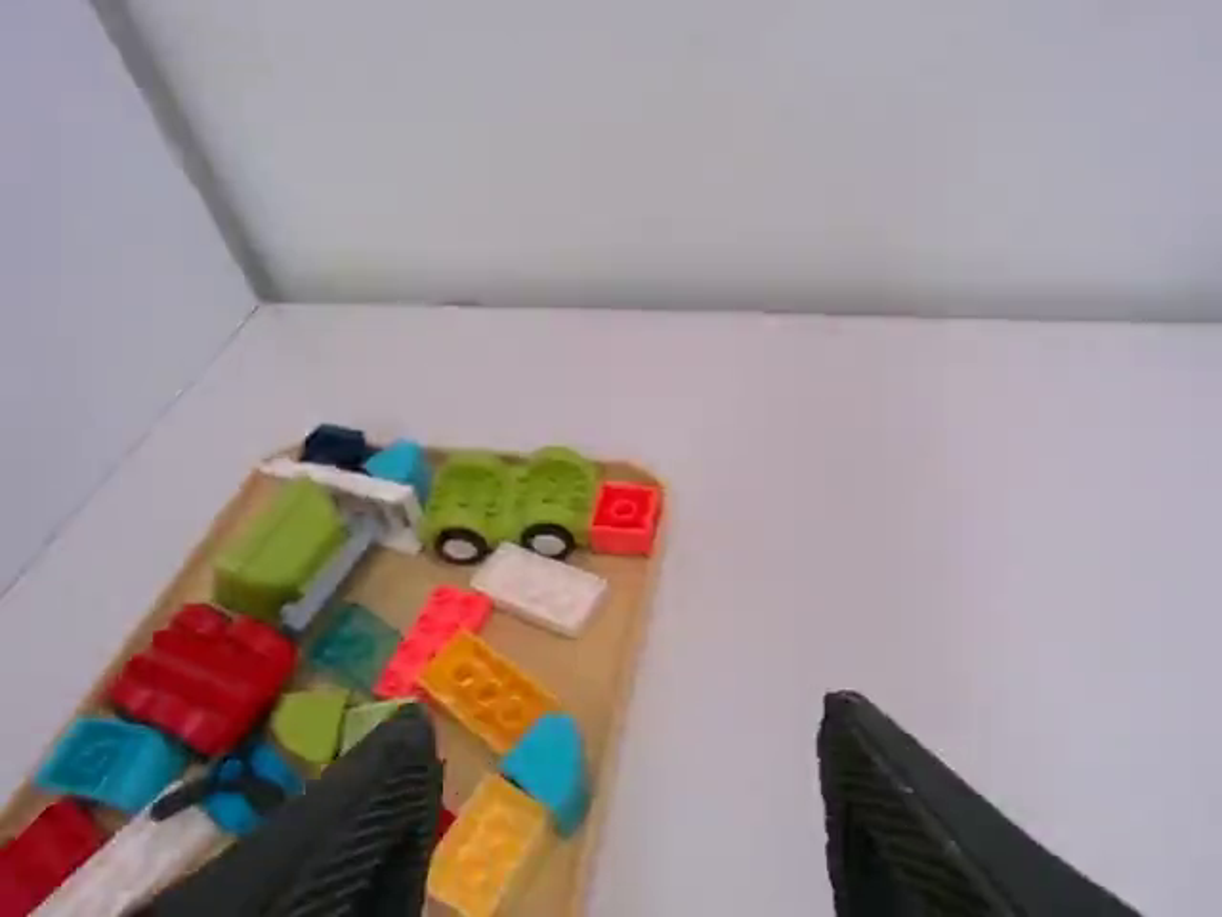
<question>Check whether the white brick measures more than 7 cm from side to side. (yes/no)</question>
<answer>no</answer>
